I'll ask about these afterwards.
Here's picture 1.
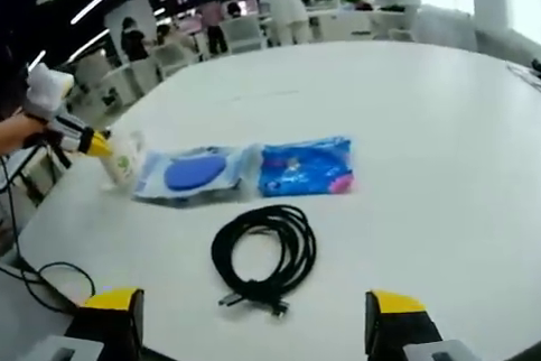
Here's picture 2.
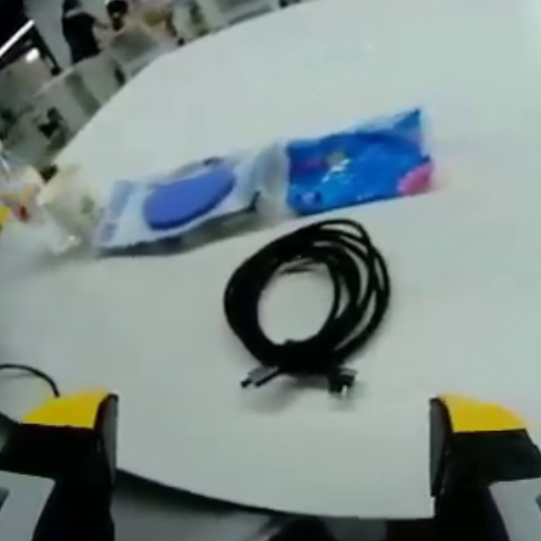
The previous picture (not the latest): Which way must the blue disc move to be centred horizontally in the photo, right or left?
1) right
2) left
1
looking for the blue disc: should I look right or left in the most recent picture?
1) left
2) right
1
